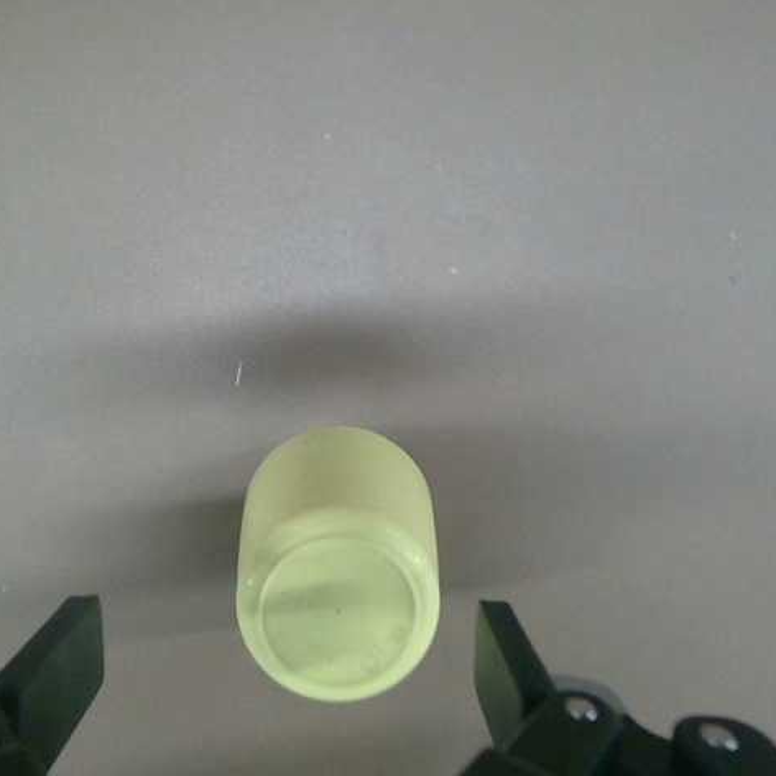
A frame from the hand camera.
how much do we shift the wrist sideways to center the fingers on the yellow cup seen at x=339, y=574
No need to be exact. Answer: 0.01 metres to the right
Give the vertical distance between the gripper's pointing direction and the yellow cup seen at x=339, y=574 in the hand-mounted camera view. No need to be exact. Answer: 0.01 metres up
